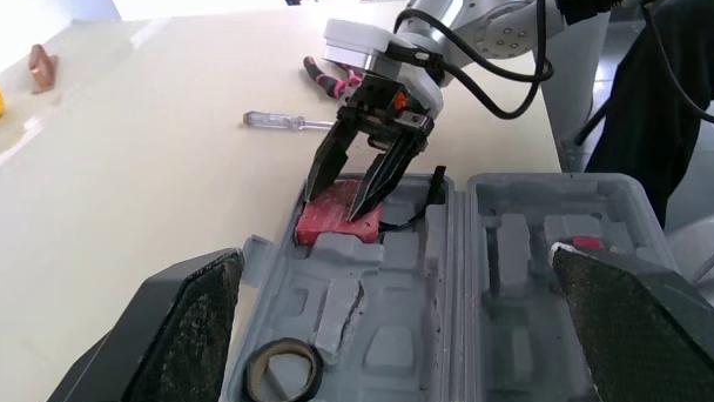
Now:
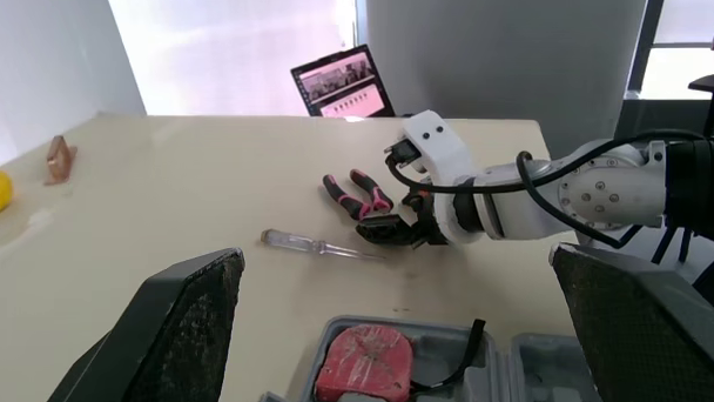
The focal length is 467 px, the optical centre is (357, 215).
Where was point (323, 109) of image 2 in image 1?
[303, 2]
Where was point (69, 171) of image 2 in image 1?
[54, 79]
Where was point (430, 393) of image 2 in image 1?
[397, 230]
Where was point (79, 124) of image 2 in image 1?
[56, 34]
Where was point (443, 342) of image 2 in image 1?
[409, 189]
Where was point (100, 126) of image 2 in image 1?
[77, 34]
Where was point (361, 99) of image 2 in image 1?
out of view
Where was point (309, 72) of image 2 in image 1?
out of view
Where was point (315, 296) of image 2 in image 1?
[295, 164]
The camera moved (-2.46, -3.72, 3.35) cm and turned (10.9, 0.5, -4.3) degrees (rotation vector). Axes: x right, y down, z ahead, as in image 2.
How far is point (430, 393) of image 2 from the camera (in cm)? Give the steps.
In image 1: (397, 230)
Lens distortion: small
Without the rotation = (397, 230) rotated by (-10.9, -0.5, 4.3) degrees = (389, 323)
Shift in y = 323 − 393 = -70 px
Pixels from centre = 323 − 215 = 108 px
Depth = (focal length × move down − pixels from centre × move ahead) ÷ shift = (467 × (-3.72) − 108 × 3.35) ÷ (-70) = (-1737.24 − 361.8) ÷ (-70) = -2099.04 ÷ (-70) = 30.0 cm
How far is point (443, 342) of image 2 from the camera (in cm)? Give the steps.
In image 1: (409, 189)
Lens distortion: small
Without the rotation = (409, 189) rotated by (-10.9, -0.5, 4.3) degrees = (404, 282)
Shift in y = 282 − 342 = -60 px
Pixels from centre = 282 − 215 = 67 px
Depth = (focal length × move down − pixels from centre × move ahead) ÷ shift = (467 × (-3.72) − 67 × 3.35) ÷ (-60) = (-1737.24 − 224.45) ÷ (-60) = -1961.69 ÷ (-60) = 32.7 cm
